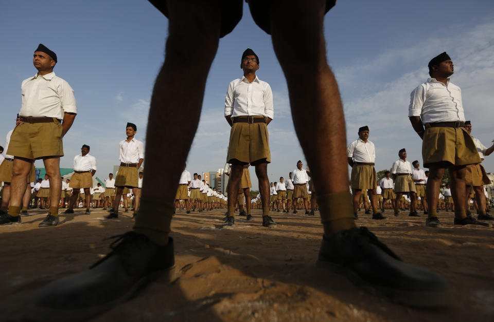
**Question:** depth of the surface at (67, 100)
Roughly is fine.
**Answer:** About 9 feet

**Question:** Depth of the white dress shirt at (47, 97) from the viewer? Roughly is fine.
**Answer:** About 9 feet

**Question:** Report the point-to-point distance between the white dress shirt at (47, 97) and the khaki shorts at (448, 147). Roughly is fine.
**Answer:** About 10 feet

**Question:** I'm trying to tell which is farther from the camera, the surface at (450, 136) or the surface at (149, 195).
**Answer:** The surface at (450, 136)

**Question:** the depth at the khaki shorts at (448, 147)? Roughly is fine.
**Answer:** About 8 feet

